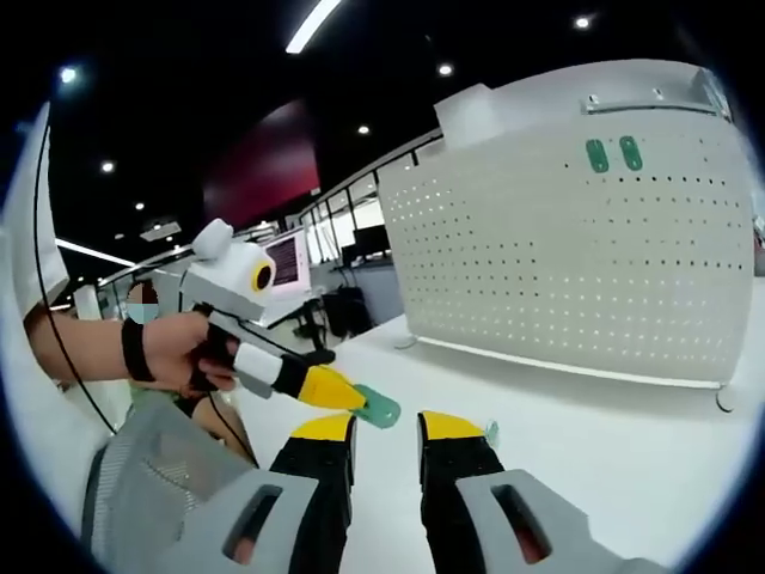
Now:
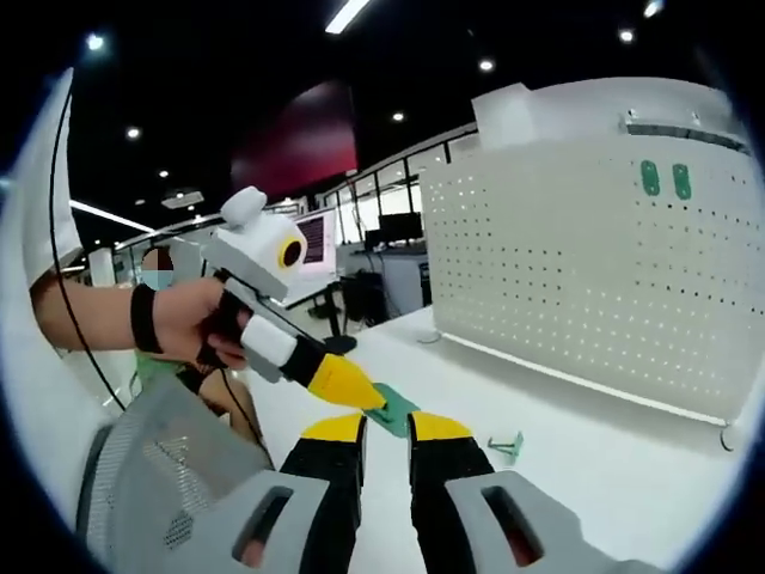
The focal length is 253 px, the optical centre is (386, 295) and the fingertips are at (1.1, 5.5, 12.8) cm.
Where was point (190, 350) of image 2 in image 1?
[181, 378]
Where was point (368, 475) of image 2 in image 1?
[358, 473]
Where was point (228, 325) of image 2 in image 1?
[218, 351]
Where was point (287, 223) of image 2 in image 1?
[256, 249]
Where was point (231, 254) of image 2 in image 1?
[208, 288]
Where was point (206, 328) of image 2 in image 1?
[195, 355]
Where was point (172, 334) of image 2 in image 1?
[163, 362]
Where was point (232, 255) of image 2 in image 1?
[210, 289]
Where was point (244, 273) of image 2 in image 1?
[227, 305]
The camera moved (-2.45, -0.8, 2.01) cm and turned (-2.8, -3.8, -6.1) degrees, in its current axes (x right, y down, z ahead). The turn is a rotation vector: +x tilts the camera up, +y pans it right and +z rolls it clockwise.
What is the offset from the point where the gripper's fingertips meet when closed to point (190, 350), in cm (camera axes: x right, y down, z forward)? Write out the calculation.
In image 1: (181, 378)
Lens distortion: too large to triangulate
Estimated depth ≈ 15.3 cm
Right of the camera ≈ -15.6 cm
Down from the camera ≈ 4.4 cm
Offset = (right, down, depth) − fingertips = (-15.6, 4.4, 15.3) − (1.1, 5.5, 12.8) = (-16.7, -1.1, 2.5) cm
If I closed now, would that point be between the fingertips? no
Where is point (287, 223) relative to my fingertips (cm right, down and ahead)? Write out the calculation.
In image 1: (256, 249)
Lens distortion: too large to triangulate
Estimated depth ≈ 18.0 cm
Right of the camera ≈ -7.7 cm
Down from the camera ≈ -5.6 cm
Offset = (right, down, depth) − fingertips = (-7.7, -5.6, 18.0) − (1.1, 5.5, 12.8) = (-8.8, -11.1, 5.2) cm
If I closed now, would that point be between the fingertips? no
